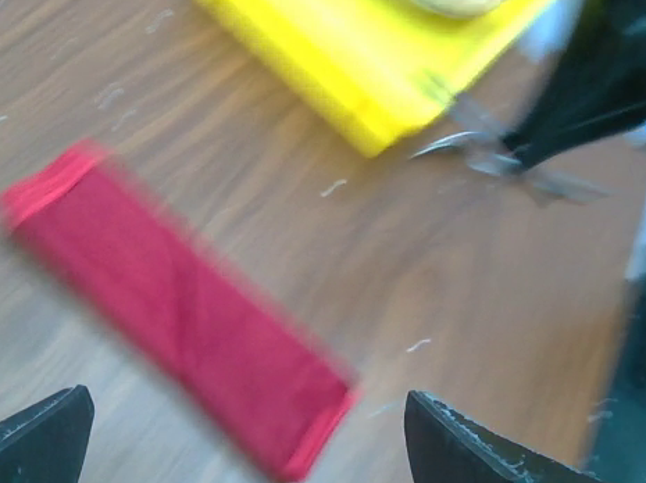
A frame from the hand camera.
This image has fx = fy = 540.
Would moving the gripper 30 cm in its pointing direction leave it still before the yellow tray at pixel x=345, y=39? Yes.
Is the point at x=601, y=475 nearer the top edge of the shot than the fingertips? No.
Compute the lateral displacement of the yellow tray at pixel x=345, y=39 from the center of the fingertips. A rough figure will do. Close to 6 cm right.
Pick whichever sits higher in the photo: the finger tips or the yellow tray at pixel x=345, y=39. The yellow tray at pixel x=345, y=39 is higher in the photo.
